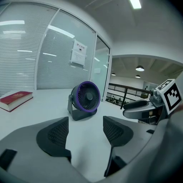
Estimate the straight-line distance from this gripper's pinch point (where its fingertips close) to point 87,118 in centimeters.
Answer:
19.4

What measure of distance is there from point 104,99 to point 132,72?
365.0 cm

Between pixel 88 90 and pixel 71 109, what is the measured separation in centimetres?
12.6

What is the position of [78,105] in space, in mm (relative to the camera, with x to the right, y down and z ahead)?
(-54, 58, 216)

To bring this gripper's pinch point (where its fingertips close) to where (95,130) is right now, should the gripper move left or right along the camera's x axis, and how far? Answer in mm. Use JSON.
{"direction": "right", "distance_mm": 24}

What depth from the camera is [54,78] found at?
0.749 m

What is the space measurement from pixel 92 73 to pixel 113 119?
140.0 centimetres

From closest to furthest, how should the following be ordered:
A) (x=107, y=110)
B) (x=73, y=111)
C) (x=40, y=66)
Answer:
(x=73, y=111) → (x=107, y=110) → (x=40, y=66)

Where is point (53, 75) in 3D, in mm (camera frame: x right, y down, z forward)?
(-603, -264, 719)

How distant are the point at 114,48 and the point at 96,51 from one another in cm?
103.8

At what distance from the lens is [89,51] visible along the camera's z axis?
1.152m

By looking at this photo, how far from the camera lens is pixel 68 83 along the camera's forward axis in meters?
0.954

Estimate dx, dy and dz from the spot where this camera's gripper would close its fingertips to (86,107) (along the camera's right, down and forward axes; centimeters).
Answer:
(-2.2, 2.4, 13.7)

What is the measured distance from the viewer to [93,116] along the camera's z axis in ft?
1.014

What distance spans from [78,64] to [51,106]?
38.79 inches

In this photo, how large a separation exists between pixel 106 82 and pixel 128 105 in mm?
2047

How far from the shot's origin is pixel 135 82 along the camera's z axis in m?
4.076

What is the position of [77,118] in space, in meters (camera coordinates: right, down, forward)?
(-0.072, 0.139, 0.253)

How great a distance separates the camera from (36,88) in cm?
54.4

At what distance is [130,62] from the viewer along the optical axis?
348.3 cm

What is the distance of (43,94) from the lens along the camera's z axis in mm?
463

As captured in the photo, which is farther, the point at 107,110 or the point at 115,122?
the point at 107,110

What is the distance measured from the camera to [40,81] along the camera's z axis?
593 mm

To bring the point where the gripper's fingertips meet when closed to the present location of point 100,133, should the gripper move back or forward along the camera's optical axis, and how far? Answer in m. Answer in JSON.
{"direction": "forward", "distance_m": 0.084}

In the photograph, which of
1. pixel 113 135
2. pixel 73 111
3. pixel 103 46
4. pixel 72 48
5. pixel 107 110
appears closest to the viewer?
pixel 113 135

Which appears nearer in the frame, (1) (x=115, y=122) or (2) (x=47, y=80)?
(1) (x=115, y=122)

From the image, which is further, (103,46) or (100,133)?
(103,46)
